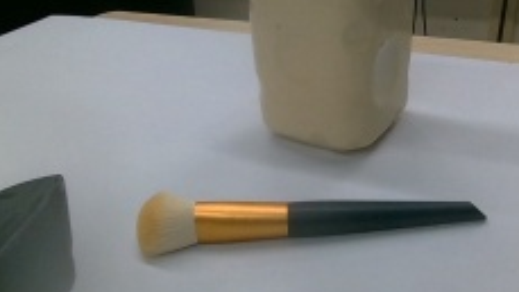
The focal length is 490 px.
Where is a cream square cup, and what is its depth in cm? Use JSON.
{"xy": [332, 16], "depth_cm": 25.8}
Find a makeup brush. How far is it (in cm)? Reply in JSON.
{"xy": [177, 222], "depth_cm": 24.0}
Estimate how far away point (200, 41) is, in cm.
52.3
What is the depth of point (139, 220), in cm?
24.5
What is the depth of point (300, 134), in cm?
31.4
